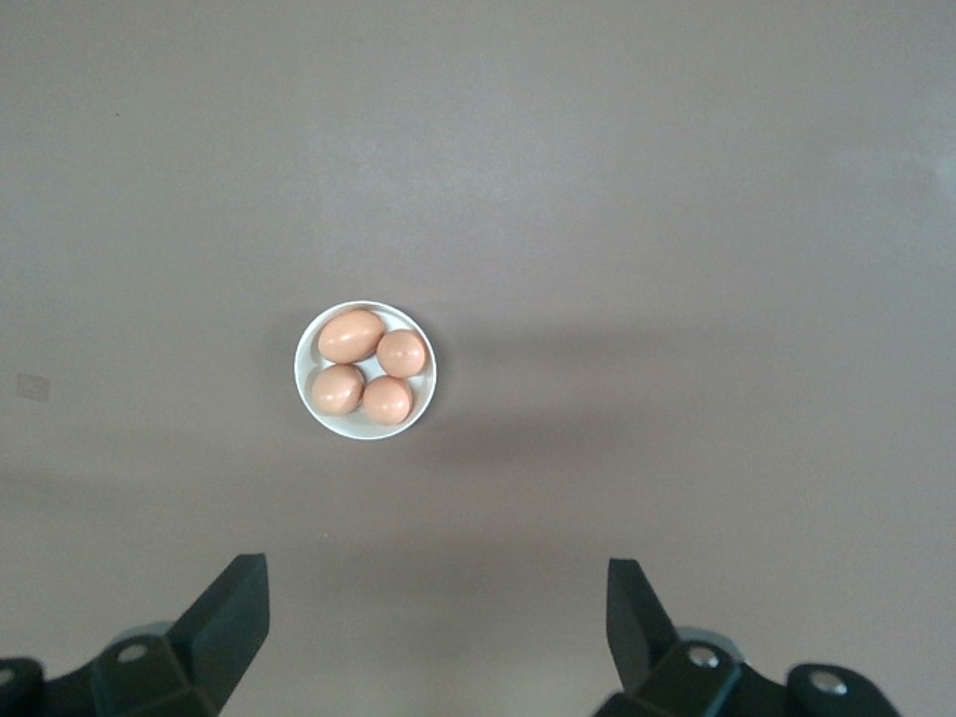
width of the orange-brown egg near x=336, y=389	42 millimeters.
gripper opening for the bowl	120 millimeters.
lens-to-bowl distance	499 millimeters.
the orange-brown egg near x=336, y=389 depth estimate	484 millimeters.
